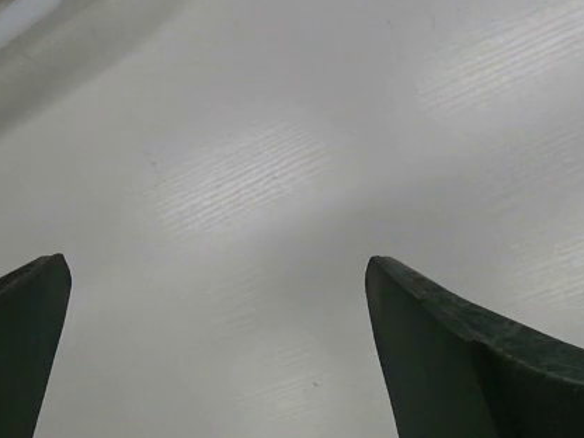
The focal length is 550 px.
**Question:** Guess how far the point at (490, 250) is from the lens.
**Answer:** About 14.7 inches from the camera.

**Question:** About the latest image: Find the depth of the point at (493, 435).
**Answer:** Around 3.2 inches.

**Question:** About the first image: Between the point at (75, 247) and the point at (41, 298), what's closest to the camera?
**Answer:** the point at (41, 298)

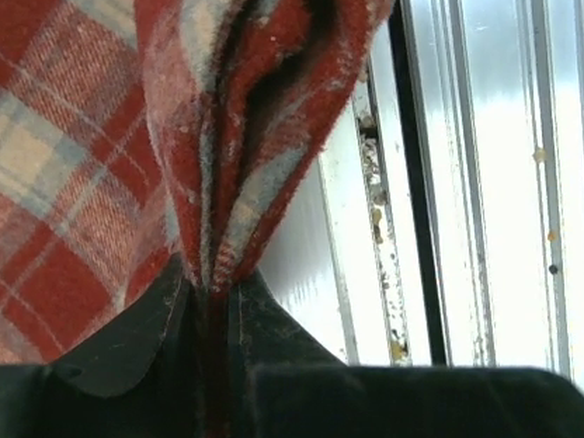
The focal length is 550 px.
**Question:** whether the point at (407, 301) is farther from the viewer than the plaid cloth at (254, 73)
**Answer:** yep

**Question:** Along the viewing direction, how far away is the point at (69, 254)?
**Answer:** 9.4 inches from the camera.

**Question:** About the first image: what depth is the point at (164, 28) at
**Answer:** Roughly 14.8 inches from the viewpoint.

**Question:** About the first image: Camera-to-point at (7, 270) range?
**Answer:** Approximately 15.3 inches.

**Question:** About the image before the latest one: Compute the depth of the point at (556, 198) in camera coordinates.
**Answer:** 14.5 inches.

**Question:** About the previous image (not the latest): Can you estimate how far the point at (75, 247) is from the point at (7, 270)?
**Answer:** roughly 2.2 inches

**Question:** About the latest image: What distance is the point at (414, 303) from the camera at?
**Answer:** Looks like 9.8 inches.

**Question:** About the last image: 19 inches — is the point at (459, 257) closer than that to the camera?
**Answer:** yep

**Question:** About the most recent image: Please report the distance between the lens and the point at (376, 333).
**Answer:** Around 10.1 inches.

